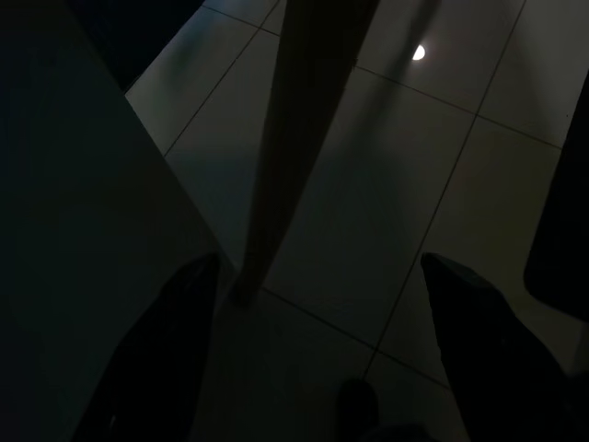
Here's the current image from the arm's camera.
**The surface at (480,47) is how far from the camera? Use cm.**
91.1 cm

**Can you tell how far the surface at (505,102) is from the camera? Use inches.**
34.1 in

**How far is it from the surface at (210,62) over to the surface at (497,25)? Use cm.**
73.5 cm

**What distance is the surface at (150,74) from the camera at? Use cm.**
87.6 cm

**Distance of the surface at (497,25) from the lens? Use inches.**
36.7 in

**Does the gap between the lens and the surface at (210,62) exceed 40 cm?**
yes

